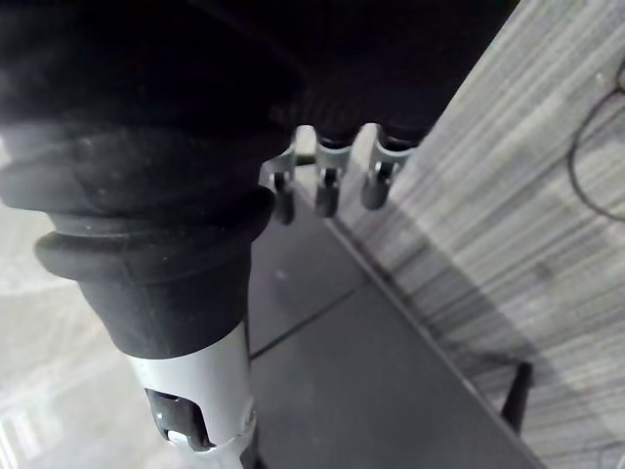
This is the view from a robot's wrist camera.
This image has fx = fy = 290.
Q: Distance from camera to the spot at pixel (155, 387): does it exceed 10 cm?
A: No
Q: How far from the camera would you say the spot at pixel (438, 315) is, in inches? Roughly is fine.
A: 27 in
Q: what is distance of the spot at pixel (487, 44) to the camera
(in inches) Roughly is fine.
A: 3 in
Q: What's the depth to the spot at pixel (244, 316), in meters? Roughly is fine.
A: 0.08 m
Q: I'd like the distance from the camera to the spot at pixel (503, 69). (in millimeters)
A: 469 mm
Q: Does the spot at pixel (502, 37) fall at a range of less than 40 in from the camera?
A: Yes
